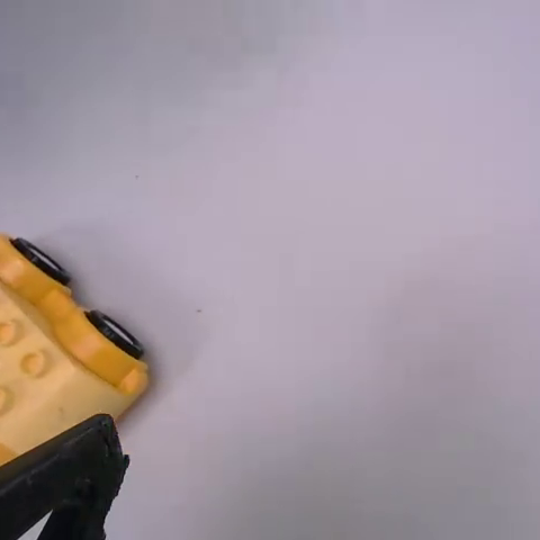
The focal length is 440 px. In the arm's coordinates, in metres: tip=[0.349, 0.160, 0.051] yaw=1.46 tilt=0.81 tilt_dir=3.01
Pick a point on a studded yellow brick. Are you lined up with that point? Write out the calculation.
Studded yellow brick: pixel (54, 362)
Going straight down, the gripper lands at: (332, 438)
Gap right in the picture ≈ -0.095 m
Gap up in the picture ≈ 0.024 m
Picture right, in the arm's axes = (cos(yaw), sin(yaw)) = (cos(1.46), sin(1.46)) = (0.111, 0.994)
Picture up, in the arm's axes = (-sin(yaw), cos(yaw)) = (-0.994, 0.111)
Move = gap right × picture right + gap up × picture up = -0.095 × (0.111, 0.994) + 0.024 × (-0.994, 0.111) = (-0.034, -0.092) m
Target = tip + move = (0.349, 0.160) + (-0.034, -0.092) = (0.315, 0.068) m
Distance to move = √((-0.034)² + (-0.092)²) = 0.098 m
Lined up (within 0.02 m)? 0.098 ≥ 0.02, so no
